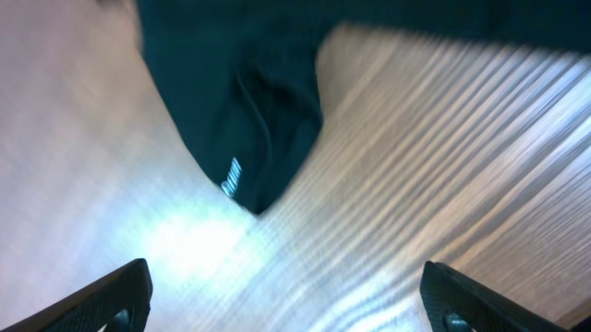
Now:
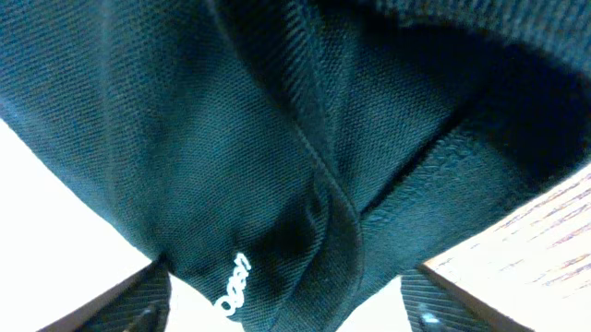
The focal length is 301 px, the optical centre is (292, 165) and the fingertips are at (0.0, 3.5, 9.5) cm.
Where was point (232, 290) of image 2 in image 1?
[229, 178]
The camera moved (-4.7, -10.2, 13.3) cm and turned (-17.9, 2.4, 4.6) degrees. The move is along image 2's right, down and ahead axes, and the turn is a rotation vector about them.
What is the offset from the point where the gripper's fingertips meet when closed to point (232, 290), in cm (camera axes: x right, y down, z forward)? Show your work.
Same point in image 1: (229, 178)
Lens distortion: small
Corrected for the turn = (229, 178) rotated by (17.9, -2.4, -4.6) degrees = (211, 88)
Disparity in y = 88 - 290 = -202 px
Pixels from centre = 88 - 165 = -77 px
Depth = (focal length · move down - pixels from centre · move ahead) / disparity = (301 · (-10.2) - (-77) · 13.3) / (-202) = (-3070.2 - (-1024.1)) / (-202) = -2046.1 / (-202) = 10.1 cm
Right of the camera = (x - centre x) · depth / focal length = (232 - 292) · 10.1 / 301 = -2.0 cm
Down from the camera = (y - centre y) · depth / focal length = (290 - 165) · 10.1 / 301 = 4.2 cm
From the fingertips = (right, down, depth) - fingertips = (-2.0, 4.2, 10.1) - (0.0, 3.5, 9.5) = (-2.0, 0.7, 0.6) cm
Between the fingers? maybe
